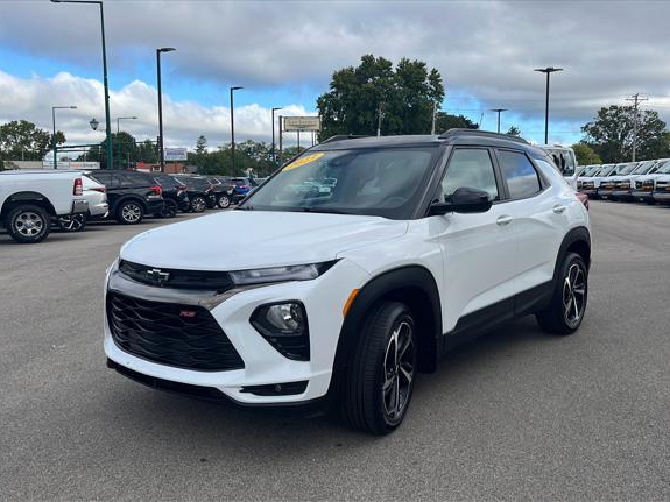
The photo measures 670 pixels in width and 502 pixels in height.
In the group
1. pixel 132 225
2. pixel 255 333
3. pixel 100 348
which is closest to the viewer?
pixel 255 333

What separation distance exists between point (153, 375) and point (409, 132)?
67.0 m

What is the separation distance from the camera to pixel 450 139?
455 cm

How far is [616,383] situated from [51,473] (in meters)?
3.80

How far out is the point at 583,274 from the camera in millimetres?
6122

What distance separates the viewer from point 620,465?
3.34 metres

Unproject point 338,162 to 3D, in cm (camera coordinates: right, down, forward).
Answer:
(3, -66, 471)

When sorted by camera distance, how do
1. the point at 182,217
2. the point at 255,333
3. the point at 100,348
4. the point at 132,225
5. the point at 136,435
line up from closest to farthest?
1. the point at 255,333
2. the point at 136,435
3. the point at 100,348
4. the point at 132,225
5. the point at 182,217

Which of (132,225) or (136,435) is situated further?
(132,225)

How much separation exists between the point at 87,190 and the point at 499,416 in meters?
13.6

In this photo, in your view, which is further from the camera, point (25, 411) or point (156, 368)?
point (25, 411)

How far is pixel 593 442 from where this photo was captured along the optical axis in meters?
3.63

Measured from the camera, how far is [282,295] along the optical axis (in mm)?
3086

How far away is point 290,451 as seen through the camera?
354cm

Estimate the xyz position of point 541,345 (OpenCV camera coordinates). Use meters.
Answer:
(1.87, 0.86, 5.68)

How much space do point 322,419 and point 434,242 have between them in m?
1.32

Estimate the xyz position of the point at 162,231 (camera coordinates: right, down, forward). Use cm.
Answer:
(-111, -13, 406)

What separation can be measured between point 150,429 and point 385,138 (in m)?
2.66

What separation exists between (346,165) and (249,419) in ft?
6.27

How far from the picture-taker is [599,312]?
6928mm

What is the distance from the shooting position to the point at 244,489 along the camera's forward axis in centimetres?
312

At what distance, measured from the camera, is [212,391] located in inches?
125

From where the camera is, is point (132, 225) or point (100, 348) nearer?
point (100, 348)
